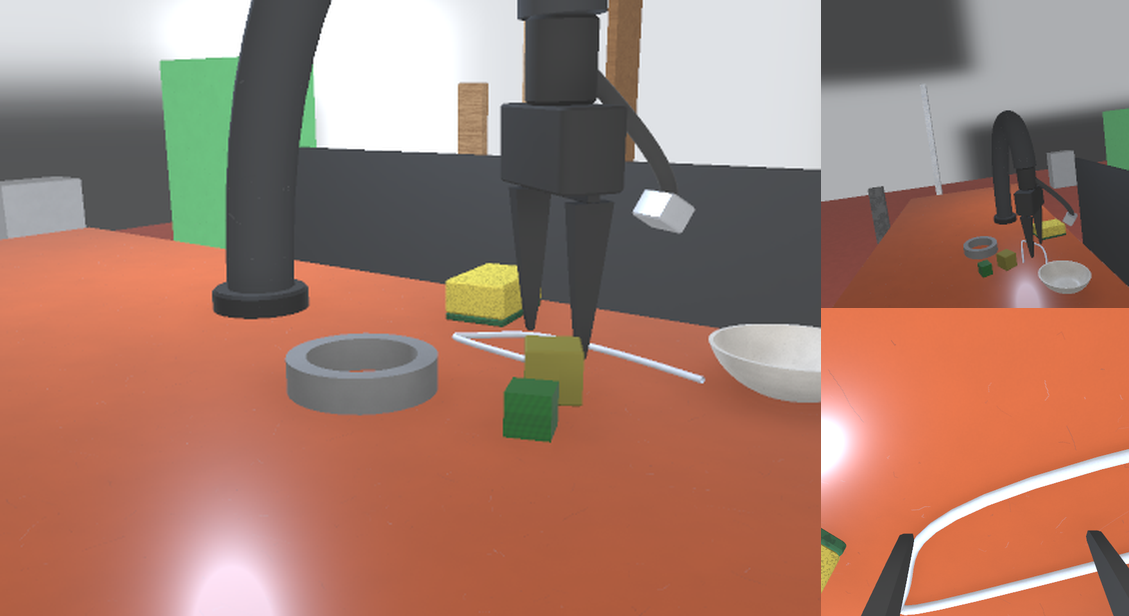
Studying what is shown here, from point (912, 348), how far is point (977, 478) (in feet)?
0.17

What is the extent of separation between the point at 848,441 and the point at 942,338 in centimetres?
5.1

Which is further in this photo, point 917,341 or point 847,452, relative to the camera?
point 847,452

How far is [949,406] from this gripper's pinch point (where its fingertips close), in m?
0.06

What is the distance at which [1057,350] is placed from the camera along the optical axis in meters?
0.08

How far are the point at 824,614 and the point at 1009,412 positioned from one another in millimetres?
162

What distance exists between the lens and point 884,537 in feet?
0.42

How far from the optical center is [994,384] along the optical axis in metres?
0.09

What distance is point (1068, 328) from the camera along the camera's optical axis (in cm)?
8.0

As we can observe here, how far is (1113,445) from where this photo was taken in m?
0.10

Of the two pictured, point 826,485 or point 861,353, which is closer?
point 861,353

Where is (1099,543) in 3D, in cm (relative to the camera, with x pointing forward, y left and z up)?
(11.0, -5.1, -3.3)

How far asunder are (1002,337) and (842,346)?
49mm

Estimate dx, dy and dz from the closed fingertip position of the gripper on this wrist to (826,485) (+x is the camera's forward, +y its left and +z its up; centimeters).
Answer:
(-0.7, 7.2, 2.3)

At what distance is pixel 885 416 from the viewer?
0.10m

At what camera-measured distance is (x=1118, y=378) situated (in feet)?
0.29

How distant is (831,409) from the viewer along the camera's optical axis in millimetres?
96

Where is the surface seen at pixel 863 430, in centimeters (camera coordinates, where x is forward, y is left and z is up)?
(10.0, 4.0, 1.1)

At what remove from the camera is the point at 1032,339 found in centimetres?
8.2

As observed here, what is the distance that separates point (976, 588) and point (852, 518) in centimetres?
7.6

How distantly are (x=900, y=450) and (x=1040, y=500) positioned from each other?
6.1cm

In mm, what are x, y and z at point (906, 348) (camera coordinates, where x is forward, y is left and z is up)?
(84, 21, 35)
